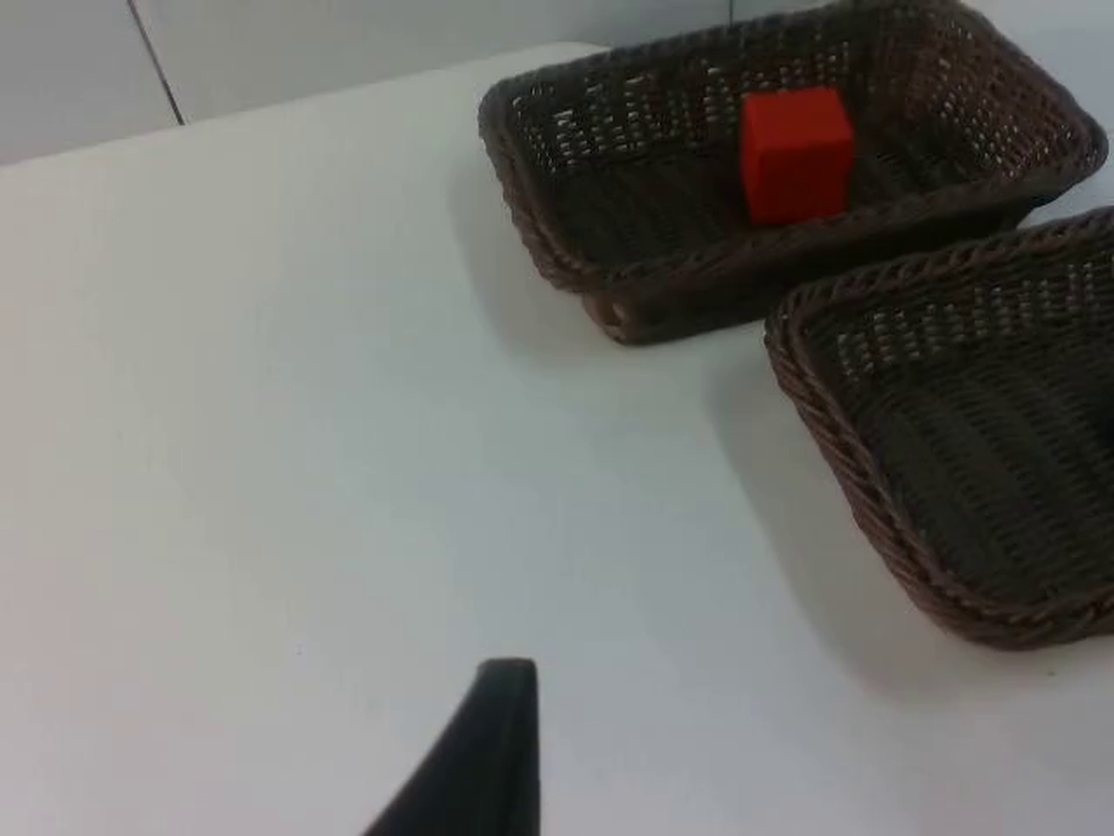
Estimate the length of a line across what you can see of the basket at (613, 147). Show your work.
True span: about 29.6 cm
Opposite edges: (517, 226), (1064, 89)
Span in pixels = sqrt((1064 - 517)^2 + (226 - 89)^2) = 564 px
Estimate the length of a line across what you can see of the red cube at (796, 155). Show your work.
True span: about 5.5 cm
Opposite edges: (743, 161), (852, 150)
Span in pixels = sqrt((852 - 743)^2 + (161 - 150)^2) = 110 px
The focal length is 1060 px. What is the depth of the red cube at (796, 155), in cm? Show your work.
Distance from the camera = focal length * true span / span in pixels = 1060 * 5.5 / 110 = 53.0 cm
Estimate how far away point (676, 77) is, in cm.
61.7
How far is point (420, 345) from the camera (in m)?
0.573
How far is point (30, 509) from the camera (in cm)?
52.1
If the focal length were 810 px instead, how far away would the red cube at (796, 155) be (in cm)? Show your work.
Distance from the camera = focal length * true span / span in pixels = 810 * 5.5 / 110 = 40.5 cm
